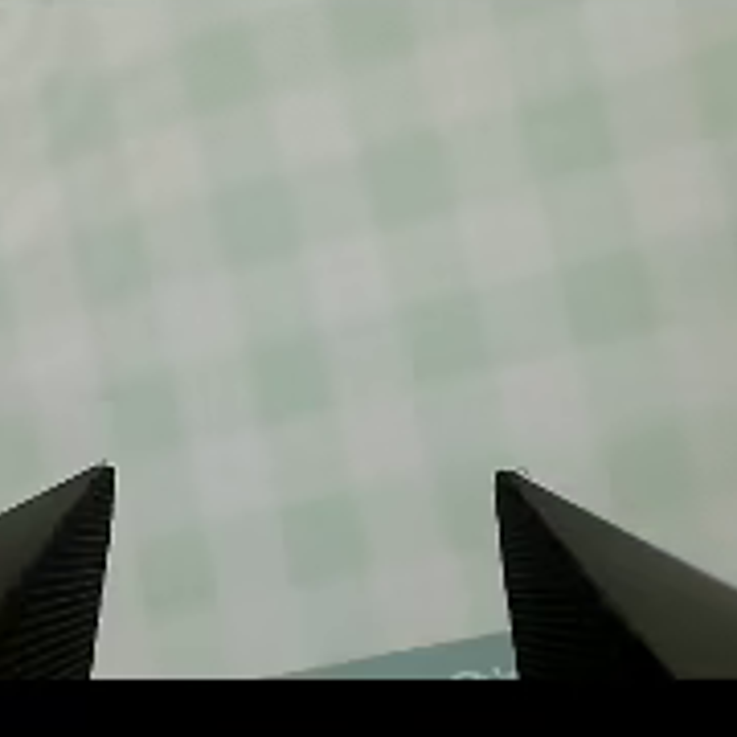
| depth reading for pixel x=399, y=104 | 0.46 m. |
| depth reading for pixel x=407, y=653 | 0.46 m. |
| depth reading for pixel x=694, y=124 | 0.44 m. |
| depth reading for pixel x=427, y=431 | 0.46 m. |
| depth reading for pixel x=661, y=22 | 0.44 m. |
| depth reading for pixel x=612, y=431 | 0.45 m. |
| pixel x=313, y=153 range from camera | 0.47 m. |
